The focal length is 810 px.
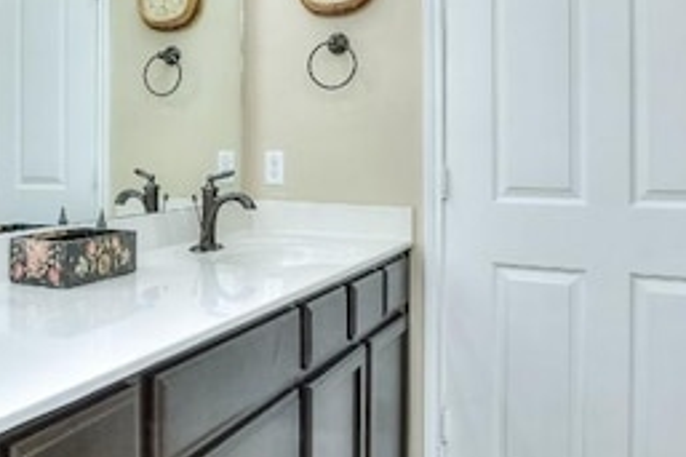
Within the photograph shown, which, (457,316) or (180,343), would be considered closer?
(180,343)

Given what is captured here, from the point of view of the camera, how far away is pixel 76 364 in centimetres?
110

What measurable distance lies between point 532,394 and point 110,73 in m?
1.50

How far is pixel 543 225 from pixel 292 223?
74 cm

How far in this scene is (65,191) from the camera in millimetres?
2001

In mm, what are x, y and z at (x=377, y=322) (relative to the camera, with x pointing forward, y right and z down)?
(2304, 73, 244)

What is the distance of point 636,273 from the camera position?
241 centimetres

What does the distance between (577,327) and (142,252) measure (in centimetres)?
122

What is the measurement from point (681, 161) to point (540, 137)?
1.11 feet

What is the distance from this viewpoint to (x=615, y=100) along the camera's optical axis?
7.74 feet

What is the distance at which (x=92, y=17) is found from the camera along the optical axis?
2.05 meters

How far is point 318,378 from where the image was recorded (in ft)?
6.15

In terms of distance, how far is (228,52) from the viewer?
2.60 m

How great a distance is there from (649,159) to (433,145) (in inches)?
21.6

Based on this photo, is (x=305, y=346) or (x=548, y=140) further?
(x=548, y=140)

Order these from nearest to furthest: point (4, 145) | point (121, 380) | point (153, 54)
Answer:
point (121, 380), point (4, 145), point (153, 54)

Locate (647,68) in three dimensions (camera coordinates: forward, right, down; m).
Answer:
(2.33, 0.77, -0.43)

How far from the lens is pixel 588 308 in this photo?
246 centimetres

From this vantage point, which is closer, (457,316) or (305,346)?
(305,346)

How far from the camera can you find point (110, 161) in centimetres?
217

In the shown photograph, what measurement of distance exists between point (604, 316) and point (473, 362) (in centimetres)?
38

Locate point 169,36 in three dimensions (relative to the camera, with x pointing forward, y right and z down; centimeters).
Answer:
(237, -53, -59)

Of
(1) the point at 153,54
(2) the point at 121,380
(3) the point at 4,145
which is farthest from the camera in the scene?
(1) the point at 153,54
